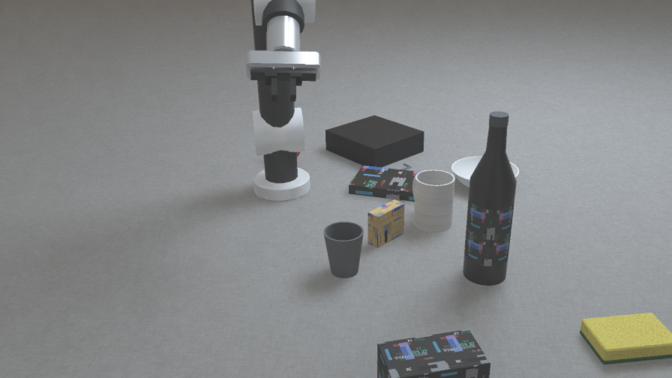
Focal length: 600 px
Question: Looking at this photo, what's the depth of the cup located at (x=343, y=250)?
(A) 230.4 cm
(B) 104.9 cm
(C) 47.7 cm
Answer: B

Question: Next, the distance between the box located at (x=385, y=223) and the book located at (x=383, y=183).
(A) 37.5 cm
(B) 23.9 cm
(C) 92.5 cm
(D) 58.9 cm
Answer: B

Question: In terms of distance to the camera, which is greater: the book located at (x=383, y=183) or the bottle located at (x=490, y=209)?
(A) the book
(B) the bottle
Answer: A

